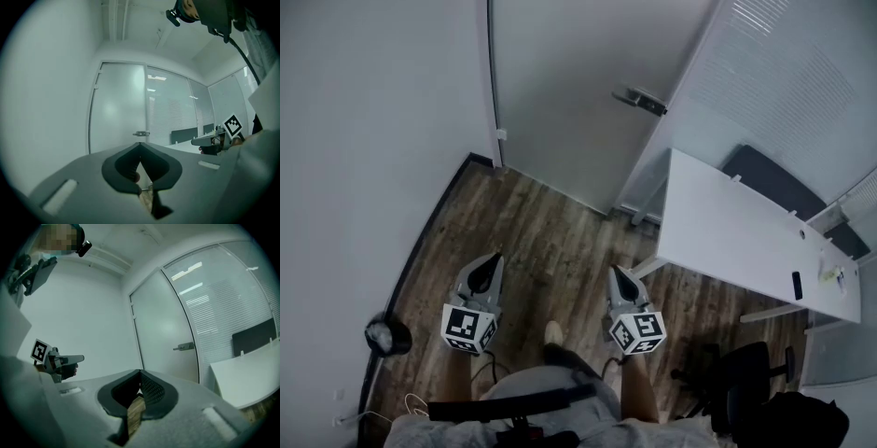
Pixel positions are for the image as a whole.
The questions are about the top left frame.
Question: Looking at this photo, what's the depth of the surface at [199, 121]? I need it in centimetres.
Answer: The camera is 125.7 cm from the surface at [199, 121].

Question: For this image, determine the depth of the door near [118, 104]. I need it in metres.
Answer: Estimated at 0.950 m.

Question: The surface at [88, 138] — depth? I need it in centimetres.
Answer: That's 74.2 cm.

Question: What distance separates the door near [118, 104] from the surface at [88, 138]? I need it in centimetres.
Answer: Straight line: 66.2 cm.

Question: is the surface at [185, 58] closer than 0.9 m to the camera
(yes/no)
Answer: No.

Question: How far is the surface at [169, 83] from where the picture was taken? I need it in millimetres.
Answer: The surface at [169, 83] sits about 1272 mm away.

